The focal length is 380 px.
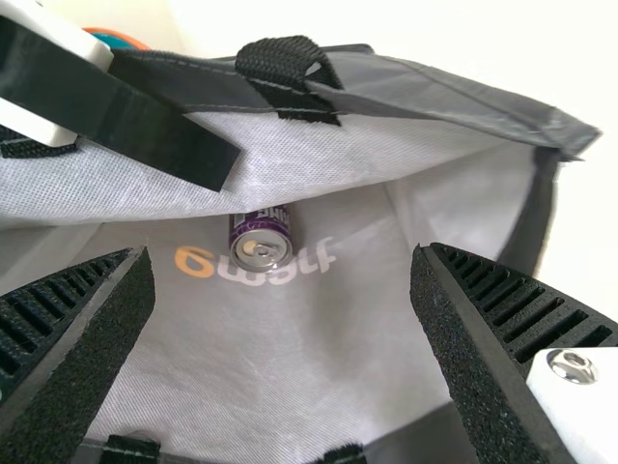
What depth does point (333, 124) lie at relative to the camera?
0.513ft

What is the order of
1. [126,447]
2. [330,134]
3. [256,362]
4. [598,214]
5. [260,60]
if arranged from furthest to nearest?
[598,214] > [256,362] > [126,447] > [330,134] > [260,60]

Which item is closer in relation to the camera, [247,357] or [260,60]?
[260,60]

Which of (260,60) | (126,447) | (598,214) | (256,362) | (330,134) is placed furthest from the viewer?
(598,214)

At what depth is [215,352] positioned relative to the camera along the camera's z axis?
0.267 m

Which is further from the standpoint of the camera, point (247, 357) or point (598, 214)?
point (598, 214)

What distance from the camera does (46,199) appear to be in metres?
0.161

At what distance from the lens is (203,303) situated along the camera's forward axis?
306 mm

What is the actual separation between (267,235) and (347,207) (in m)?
0.087

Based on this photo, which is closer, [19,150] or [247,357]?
[19,150]

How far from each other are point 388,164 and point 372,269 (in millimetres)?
138

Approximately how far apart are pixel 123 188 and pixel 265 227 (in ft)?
0.550

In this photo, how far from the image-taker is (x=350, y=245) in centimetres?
33.3

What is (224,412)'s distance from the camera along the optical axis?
0.744 ft

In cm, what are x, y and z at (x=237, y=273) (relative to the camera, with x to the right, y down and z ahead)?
(-6.6, 3.8, 34.5)

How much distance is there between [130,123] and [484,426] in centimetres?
13.5

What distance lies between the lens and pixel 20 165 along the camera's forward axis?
15.2 cm

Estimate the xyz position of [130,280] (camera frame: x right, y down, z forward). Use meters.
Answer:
(-0.047, 0.013, 0.100)

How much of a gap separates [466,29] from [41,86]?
0.357 meters

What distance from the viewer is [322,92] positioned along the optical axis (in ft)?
0.435

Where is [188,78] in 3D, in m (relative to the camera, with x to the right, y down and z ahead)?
(-0.050, -0.064, 0.157)

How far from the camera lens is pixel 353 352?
0.816 ft

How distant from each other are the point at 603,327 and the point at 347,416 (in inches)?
6.85
